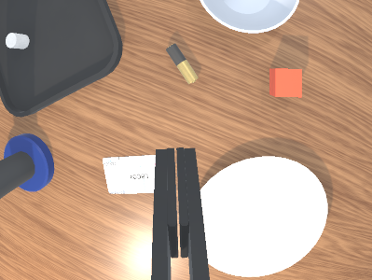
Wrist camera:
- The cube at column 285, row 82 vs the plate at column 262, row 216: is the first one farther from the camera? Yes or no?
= no
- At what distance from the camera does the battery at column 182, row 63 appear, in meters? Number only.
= 0.304
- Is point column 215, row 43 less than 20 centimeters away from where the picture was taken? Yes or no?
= no
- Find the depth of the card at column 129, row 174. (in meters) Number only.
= 0.358
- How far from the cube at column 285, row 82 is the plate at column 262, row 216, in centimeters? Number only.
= 18.2
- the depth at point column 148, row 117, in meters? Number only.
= 0.338
